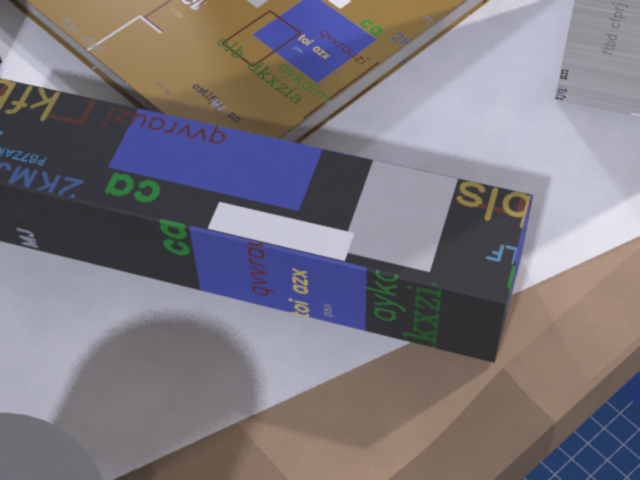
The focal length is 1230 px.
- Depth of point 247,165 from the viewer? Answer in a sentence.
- Judging by eye, point 247,165 is 400 millimeters from the camera.
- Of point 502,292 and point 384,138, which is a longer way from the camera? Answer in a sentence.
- Depth comparison of point 502,292 and point 384,138: the farther is point 384,138.
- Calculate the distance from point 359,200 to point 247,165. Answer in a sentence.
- The real-world distance between point 359,200 and point 247,165 is approximately 39 millimeters.
